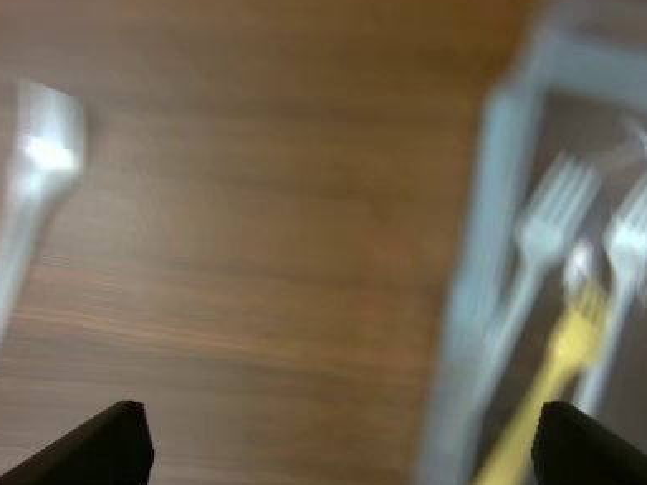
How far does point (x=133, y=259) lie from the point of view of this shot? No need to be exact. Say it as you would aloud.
Twelve inches.
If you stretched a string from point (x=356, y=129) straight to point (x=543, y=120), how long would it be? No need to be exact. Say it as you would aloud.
Four inches.
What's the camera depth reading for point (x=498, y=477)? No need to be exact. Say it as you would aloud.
Twelve inches.
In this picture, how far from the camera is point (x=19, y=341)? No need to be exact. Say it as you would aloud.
Twelve inches.
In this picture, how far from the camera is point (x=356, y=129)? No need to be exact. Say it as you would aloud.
Twelve inches.
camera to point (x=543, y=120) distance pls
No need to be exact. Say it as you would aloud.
Twelve inches.
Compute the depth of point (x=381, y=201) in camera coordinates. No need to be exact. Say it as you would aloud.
Twelve inches.
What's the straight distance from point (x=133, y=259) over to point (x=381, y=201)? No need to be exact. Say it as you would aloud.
Six inches.
